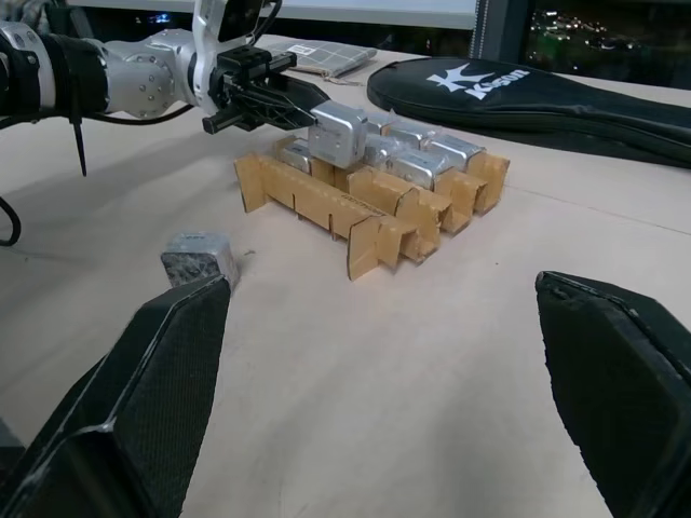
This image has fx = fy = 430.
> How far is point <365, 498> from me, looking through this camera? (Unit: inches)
7.3
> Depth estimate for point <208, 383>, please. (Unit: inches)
3.4
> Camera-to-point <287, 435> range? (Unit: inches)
8.2
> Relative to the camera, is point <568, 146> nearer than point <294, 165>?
no
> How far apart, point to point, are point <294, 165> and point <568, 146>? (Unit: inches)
11.6
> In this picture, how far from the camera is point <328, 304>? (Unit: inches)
11.0
